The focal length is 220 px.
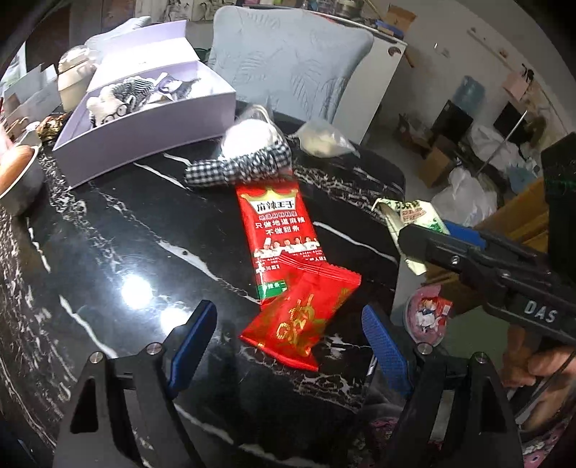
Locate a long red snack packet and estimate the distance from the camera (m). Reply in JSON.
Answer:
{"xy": [277, 234], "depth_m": 0.168}

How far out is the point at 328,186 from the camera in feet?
0.740

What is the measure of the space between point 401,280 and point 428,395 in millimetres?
1198

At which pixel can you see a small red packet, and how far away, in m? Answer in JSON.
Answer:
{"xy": [302, 320], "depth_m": 0.114}

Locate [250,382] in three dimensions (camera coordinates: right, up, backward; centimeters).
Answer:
(-2.3, -8.8, -11.8)

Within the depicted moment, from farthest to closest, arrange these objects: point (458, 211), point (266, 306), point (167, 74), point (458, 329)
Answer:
1. point (458, 211)
2. point (458, 329)
3. point (167, 74)
4. point (266, 306)

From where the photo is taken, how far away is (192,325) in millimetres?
87

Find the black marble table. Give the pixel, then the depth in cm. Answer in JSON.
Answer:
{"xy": [107, 234], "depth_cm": 14.6}

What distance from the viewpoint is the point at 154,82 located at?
0.254 meters

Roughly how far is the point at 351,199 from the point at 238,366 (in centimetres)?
18.8

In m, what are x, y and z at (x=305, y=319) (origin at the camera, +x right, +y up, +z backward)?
(0.010, -0.041, -0.115)

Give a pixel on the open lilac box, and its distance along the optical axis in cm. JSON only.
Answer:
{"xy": [151, 122], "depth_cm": 17.3}

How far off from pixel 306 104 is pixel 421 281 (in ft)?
3.679

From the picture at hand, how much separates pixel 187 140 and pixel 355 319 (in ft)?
0.826

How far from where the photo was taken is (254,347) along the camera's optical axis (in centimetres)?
13.1

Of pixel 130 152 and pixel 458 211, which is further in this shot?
pixel 458 211

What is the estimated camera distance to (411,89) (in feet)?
5.405

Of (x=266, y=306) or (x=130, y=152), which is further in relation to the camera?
(x=130, y=152)

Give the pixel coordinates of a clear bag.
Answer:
(324, 140)

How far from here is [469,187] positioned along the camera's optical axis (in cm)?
123.6

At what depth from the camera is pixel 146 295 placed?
13.1 cm

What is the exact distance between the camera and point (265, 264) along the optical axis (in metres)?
0.153
